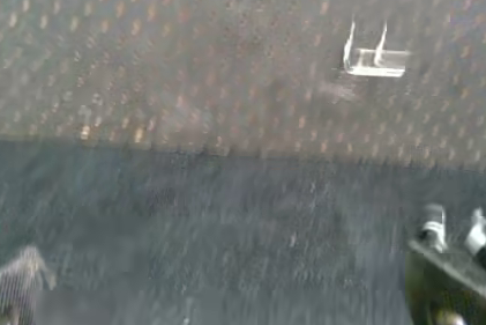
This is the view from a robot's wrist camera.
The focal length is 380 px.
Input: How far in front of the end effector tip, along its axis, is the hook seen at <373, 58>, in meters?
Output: 0.256 meters.
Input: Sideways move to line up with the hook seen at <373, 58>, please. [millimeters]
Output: 123 millimeters to the right.
